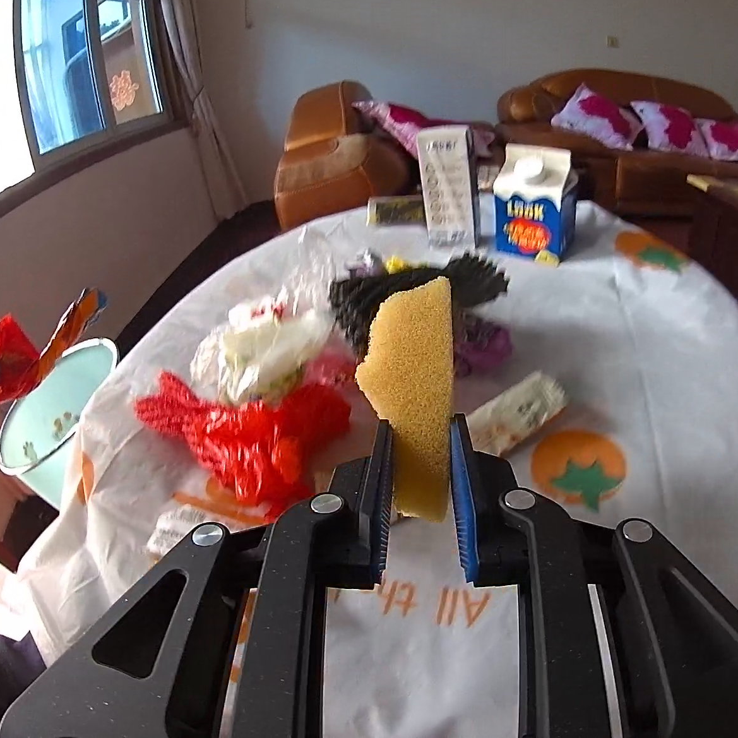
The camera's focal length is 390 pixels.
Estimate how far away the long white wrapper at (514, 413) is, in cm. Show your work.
Physical size ≈ 2.9 cm
Edge pixels: (501, 393), (530, 437)
Size in pixels = √((530 − 501)² + (437 − 393)²) = 53 px
Depth = focal length × physical size ÷ size in pixels = 390 × 2.9 ÷ 53 = 21.3 cm
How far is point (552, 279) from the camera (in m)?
0.351
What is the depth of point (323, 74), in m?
2.178
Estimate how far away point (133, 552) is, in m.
0.154
